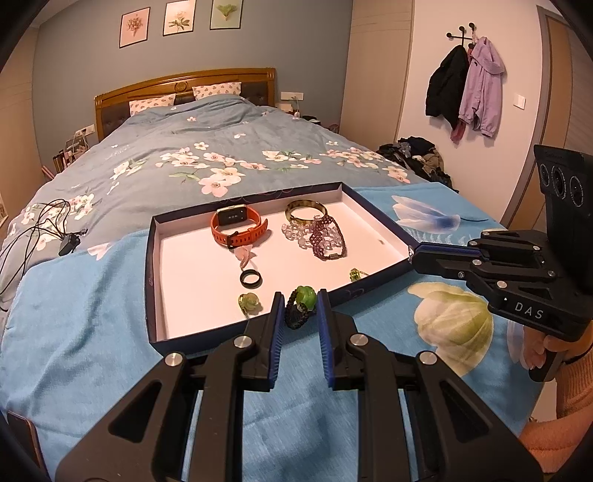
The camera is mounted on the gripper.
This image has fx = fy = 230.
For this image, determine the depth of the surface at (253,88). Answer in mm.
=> approximately 1779 mm
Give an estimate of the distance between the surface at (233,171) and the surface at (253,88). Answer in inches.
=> approximately 68.1 in
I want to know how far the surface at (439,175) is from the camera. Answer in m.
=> approximately 1.408 m
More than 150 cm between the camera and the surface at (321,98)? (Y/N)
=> Y
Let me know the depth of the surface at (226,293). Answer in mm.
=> approximately 216 mm
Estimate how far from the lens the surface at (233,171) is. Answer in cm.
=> approximately 58.7 cm
